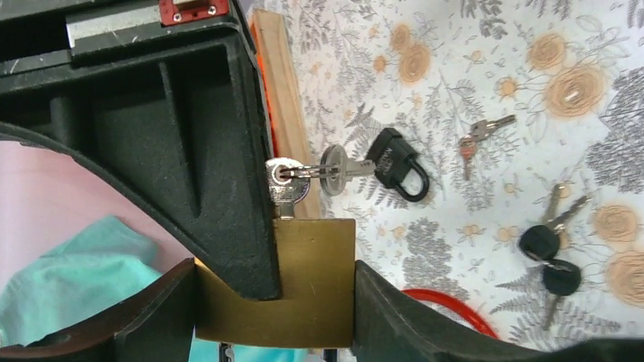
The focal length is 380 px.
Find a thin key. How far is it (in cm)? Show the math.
Position in the image: (468, 147)
Edges: (467, 136), (467, 180)
Size in the image = 180 - 136 = 44 px
Real size ≈ 4.3 cm
Distance = focal length · real size / size in the image = 380 · 4.3 / 44 = 37.1 cm
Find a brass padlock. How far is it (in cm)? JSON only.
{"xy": [303, 320], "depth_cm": 12.9}
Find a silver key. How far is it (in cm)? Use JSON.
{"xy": [485, 128], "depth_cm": 35.7}
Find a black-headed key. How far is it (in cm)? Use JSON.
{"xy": [563, 276], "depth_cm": 30.2}
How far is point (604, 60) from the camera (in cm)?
27.8
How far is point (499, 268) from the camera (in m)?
0.355
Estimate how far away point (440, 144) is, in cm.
40.4
